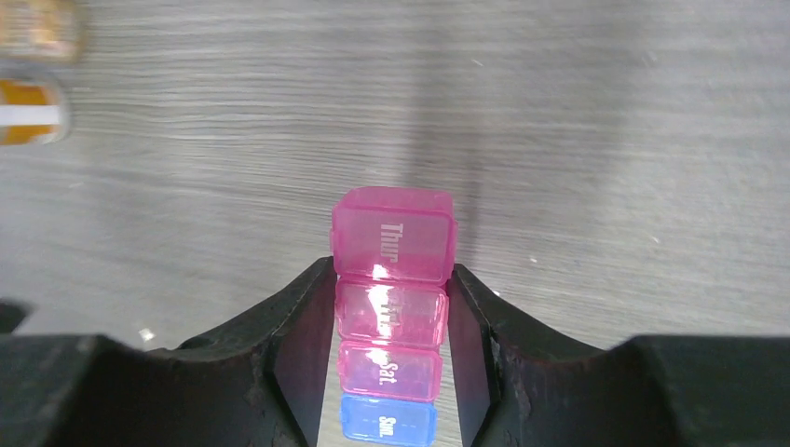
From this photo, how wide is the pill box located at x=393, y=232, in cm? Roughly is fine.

The pill box located at x=393, y=232: about 4 centimetres.

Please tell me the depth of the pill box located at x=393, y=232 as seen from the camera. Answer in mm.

I'd estimate 126 millimetres.

